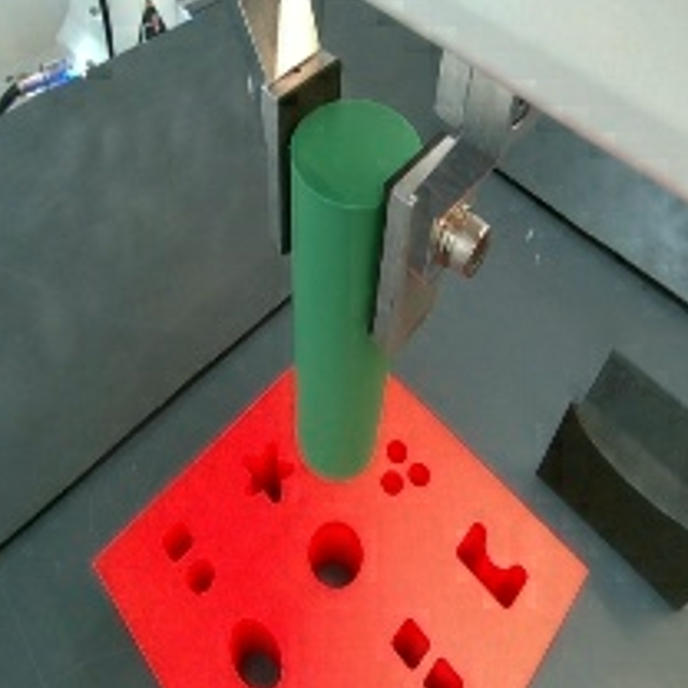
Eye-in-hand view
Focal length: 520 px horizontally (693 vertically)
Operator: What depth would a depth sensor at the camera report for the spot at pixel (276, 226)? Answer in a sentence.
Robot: The picture puts the spot at pixel (276, 226) at a depth of 5.8 inches.
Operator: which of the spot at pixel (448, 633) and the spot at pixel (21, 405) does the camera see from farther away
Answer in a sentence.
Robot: From the camera's viewpoint, the farther of the spot at pixel (448, 633) and the spot at pixel (21, 405) is the spot at pixel (21, 405).
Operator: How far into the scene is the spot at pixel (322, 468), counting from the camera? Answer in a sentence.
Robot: Seen from the camera, the spot at pixel (322, 468) lies at a depth of 7.5 inches.
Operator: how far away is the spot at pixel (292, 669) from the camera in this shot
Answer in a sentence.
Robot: From the viewpoint of this photo, the spot at pixel (292, 669) is 11.7 inches away.
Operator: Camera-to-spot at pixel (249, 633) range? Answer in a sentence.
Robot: The spot at pixel (249, 633) lies at roughly 12.6 inches from the camera.
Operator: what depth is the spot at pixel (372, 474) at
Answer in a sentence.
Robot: The distance from the camera to the spot at pixel (372, 474) is 14.3 inches.
